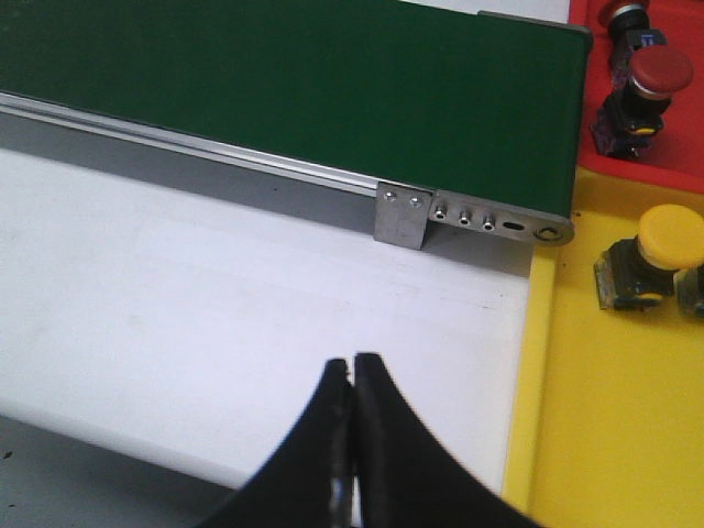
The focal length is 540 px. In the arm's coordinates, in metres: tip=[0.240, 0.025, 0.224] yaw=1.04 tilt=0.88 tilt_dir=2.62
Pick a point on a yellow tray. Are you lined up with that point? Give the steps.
Yellow tray: pixel (607, 442)
Spot straight below the gripper: (367, 500)
Error right in the image ≈ 0.137 m
Error up in the image ≈ 0.029 m
Image right, in the arm's axes = (cos(yaw), sin(yaw)) = (cos(1.04), sin(1.04)) = (0.506, 0.862)
Image up, in the arm's axes = (-sin(yaw), cos(yaw)) = (-0.862, 0.506)
Move = error right × image right + error up × image up = 0.137 × (0.506, 0.862) + 0.029 × (-0.862, 0.506) = (0.044, 0.133) m
New position = tip + move = (0.240, 0.025) + (0.044, 0.133) = (0.284, 0.158) m
Length of the move = √(0.044² + 0.133²) = 0.140 m
Lined up (within 0.02 m)? 0.140 ≥ 0.02, so no
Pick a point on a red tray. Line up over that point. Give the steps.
Red tray: pixel (673, 164)
Spot straight below the gripper: (367, 500)
Error right in the image ≈ 0.230 m
Error up in the image ≈ 0.219 m
Image right, in the arm's axes = (cos(yaw), sin(yaw)) = (cos(1.04), sin(1.04)) = (0.506, 0.862)
Image up, in the arm's axes = (-sin(yaw), cos(yaw)) = (-0.862, 0.506)
Move = error right × image right + error up × image up = 0.230 × (0.506, 0.862) + 0.219 × (-0.862, 0.506) = (-0.072, 0.309) m
New position = tip + move = (0.240, 0.025) + (-0.072, 0.309) = (0.168, 0.334) m
Length of the move = √((-0.072)² + 0.309²) = 0.317 m
Lined up before the move (within 0.02 m)? 0.317 ≥ 0.02, so no
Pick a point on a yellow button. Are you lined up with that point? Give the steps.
Yellow button: pixel (671, 230)
Spot straight below the gripper: (367, 500)
Error right in the image ≈ 0.164 m
Error up in the image ≈ 0.120 m
Image right, in the arm's axes = (cos(yaw), sin(yaw)) = (cos(1.04), sin(1.04)) = (0.506, 0.862)
Image up, in the arm's axes = (-sin(yaw), cos(yaw)) = (-0.862, 0.506)
Move = error right × image right + error up × image up = 0.164 × (0.506, 0.862) + 0.120 × (-0.862, 0.506) = (-0.020, 0.202) m
New position = tip + move = (0.240, 0.025) + (-0.020, 0.202) = (0.220, 0.227) m
Length of the move = √((-0.020)² + 0.202²) = 0.203 m
Lined up (within 0.02 m)? 0.203 ≥ 0.02, so no
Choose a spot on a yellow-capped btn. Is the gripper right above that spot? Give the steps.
Yellow-capped btn: pixel (634, 272)
Spot straight below the gripper: (367, 500)
Error right in the image ≈ 0.157 m
Error up in the image ≈ 0.114 m
Image right, in the arm's axes = (cos(yaw), sin(yaw)) = (cos(1.04), sin(1.04)) = (0.506, 0.862)
Image up, in the arm's axes = (-sin(yaw), cos(yaw)) = (-0.862, 0.506)
Move = error right × image right + error up × image up = 0.157 × (0.506, 0.862) + 0.114 × (-0.862, 0.506) = (-0.019, 0.193) m
New position = tip + move = (0.240, 0.025) + (-0.019, 0.193) = (0.221, 0.218) m
Length of the move = √((-0.019)² + 0.193²) = 0.194 m
Lined up (within 0.02 m)? 0.194 ≥ 0.02, so no
